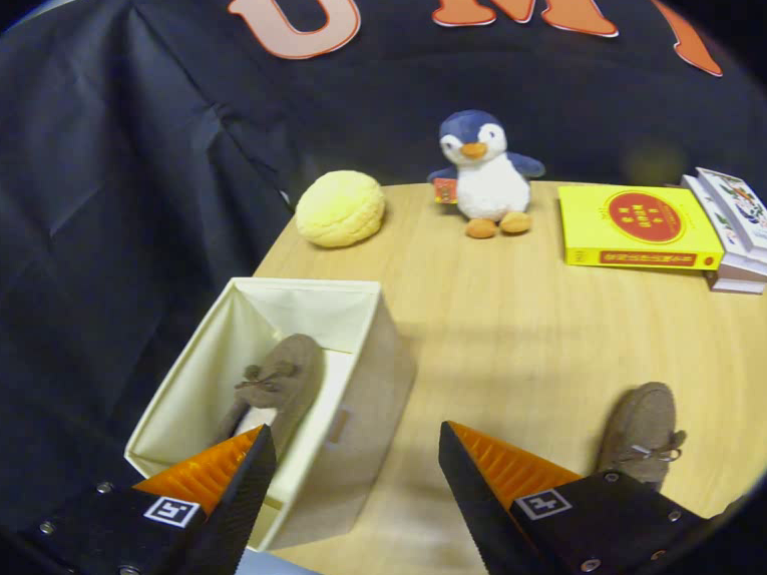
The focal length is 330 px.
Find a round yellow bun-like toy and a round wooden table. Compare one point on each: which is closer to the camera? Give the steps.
Round yellow bun-like toy: at (339, 208), depth ≈ 51.7 cm
Round wooden table: at (506, 345), depth ≈ 36.9 cm
Comparison: 36.9 < 51.7
Closer to the camera: round wooden table
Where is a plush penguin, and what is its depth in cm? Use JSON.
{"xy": [486, 173], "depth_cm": 43.2}
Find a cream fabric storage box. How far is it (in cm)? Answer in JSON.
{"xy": [361, 395], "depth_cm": 24.5}
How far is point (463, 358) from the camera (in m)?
0.379
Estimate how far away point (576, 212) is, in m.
0.410
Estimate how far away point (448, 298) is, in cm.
44.4
